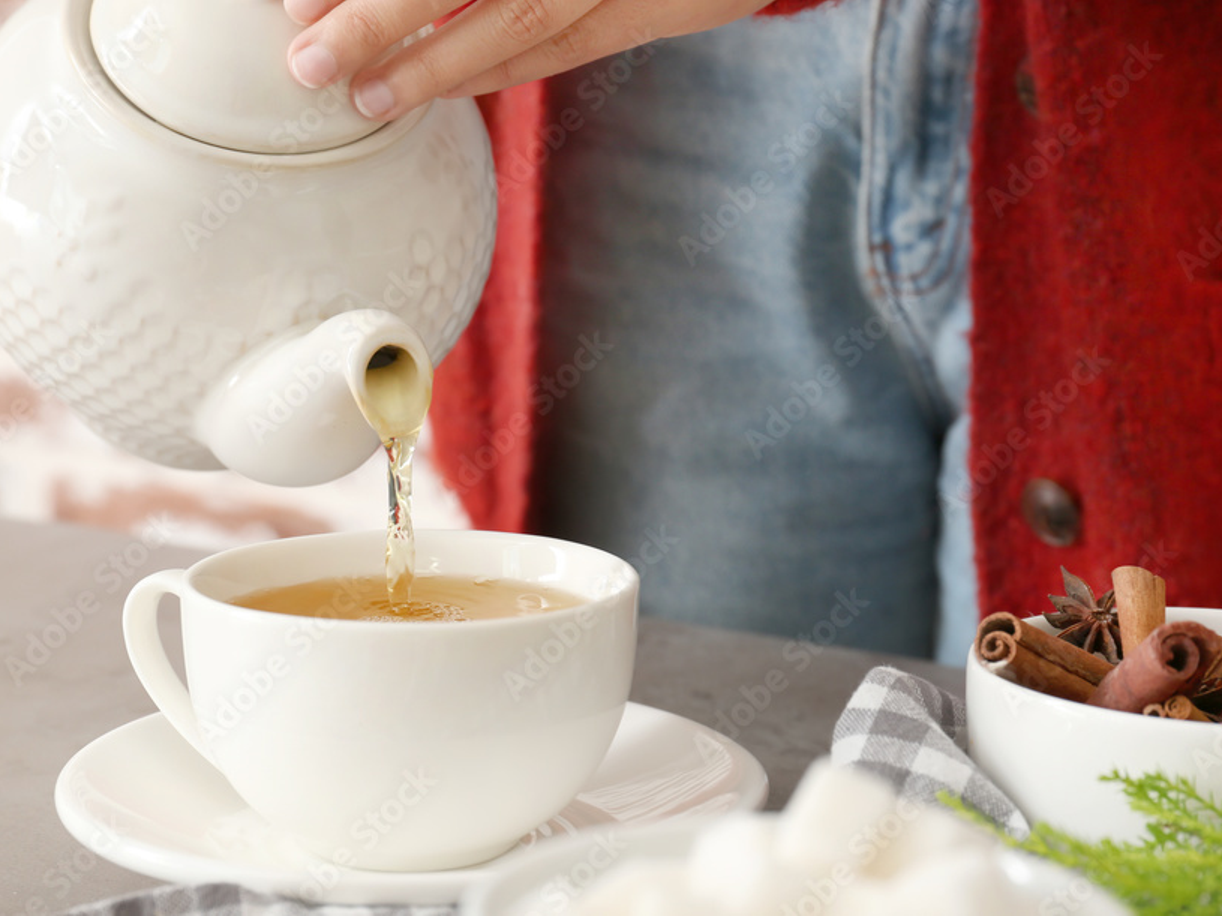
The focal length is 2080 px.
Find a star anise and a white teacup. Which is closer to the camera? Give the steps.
Star anise: at (1086, 618), depth ≈ 49.2 cm
White teacup: at (396, 693), depth ≈ 42.1 cm
Depths: 42.1 < 49.2
Closer: white teacup
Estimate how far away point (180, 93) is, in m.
0.45
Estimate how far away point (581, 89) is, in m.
0.71
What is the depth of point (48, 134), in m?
0.45
